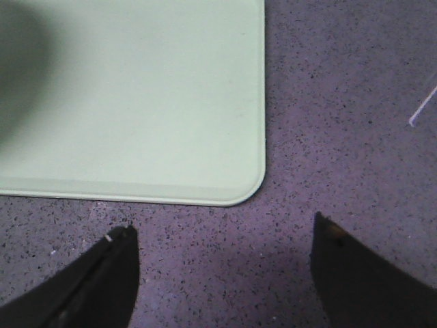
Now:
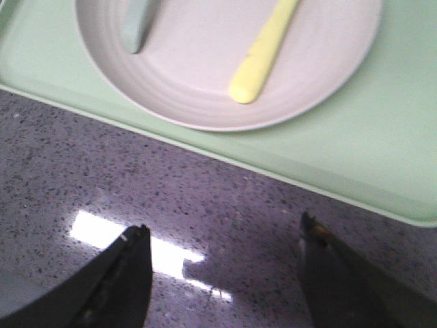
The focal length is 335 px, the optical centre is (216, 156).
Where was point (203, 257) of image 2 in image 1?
hidden
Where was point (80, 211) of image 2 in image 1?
out of view
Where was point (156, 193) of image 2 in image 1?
[3, 245]
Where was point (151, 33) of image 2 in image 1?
out of view
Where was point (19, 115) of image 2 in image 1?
out of view
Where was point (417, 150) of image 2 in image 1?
[225, 151]
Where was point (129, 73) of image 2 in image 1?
out of view
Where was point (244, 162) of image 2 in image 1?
[85, 194]
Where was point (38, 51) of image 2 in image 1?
out of view
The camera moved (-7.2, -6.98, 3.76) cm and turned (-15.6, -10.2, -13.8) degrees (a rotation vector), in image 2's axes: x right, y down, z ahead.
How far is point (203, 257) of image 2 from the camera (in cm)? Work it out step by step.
In image 1: hidden, so can't triangulate
Estimated depth ≈ 23.8 cm
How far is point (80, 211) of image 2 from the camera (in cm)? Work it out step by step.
In image 1: out of view, so can't triangulate
Estimated depth ≈ 25.2 cm
